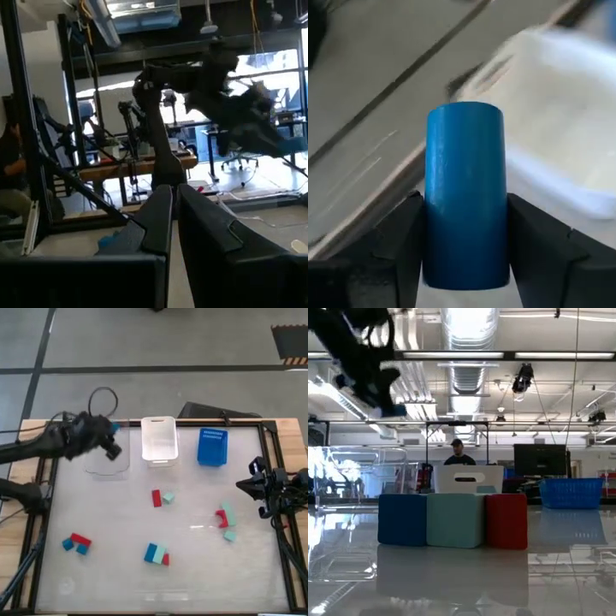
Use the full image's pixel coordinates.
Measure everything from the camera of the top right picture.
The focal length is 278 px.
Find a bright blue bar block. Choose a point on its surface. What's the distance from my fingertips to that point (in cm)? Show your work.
Where the fingertips would meet: at (464, 205), depth ≈ 11.0 cm
Bright blue bar block: at (464, 188), depth ≈ 9.1 cm
Ahead = object depth - fingertip depth = 9.1 - 11.0 = -1.9 cm
Right of the fingertips ≈ -0.2 cm
Down from the fingertips ≈ -0.9 cm
Straight-line distance = sqrt(ahead^2 + right^2 + down^2) = sqrt((-1.9)^2 + (-0.2)^2 + (-0.9)^2) = 2.1 cm
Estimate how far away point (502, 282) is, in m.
0.088
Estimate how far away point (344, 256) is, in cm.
6.0
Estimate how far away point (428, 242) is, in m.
0.093
